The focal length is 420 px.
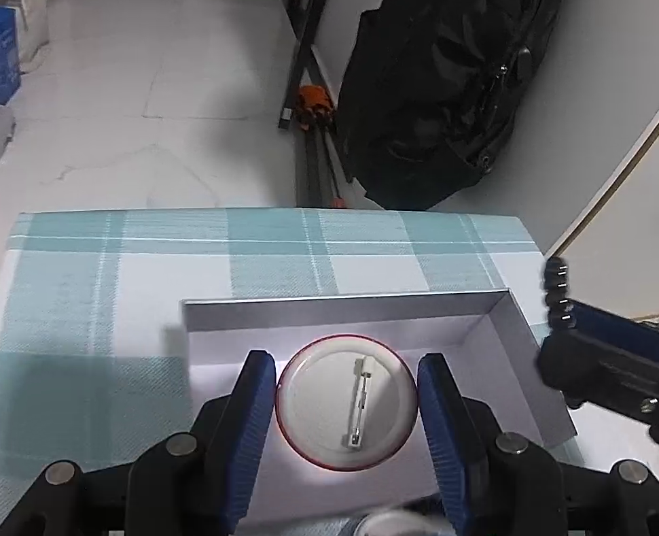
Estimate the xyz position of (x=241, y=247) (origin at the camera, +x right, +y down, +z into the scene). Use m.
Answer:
(-0.060, -0.014, 0.282)

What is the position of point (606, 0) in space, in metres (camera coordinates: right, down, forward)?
(0.300, -0.293, 0.313)

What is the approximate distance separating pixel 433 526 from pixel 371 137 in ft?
1.53

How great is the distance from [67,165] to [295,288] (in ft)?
2.83

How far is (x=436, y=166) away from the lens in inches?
19.25

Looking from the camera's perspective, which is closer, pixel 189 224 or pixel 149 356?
pixel 149 356

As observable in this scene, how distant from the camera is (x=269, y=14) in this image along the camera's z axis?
1743 millimetres

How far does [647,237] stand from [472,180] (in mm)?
309

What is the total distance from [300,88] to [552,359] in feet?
3.82

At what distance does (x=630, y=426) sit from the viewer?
25.9 centimetres

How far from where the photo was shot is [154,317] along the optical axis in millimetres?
230

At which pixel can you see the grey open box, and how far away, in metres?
[521, 364], 0.218 metres

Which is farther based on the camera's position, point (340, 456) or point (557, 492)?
point (340, 456)

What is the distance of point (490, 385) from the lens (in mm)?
240

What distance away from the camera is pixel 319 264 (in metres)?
0.29

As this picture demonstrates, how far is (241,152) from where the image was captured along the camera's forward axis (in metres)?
1.02

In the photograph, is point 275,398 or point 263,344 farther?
point 263,344

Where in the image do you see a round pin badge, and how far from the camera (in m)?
[346,400], 0.120 m

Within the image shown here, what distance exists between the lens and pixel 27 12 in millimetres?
858
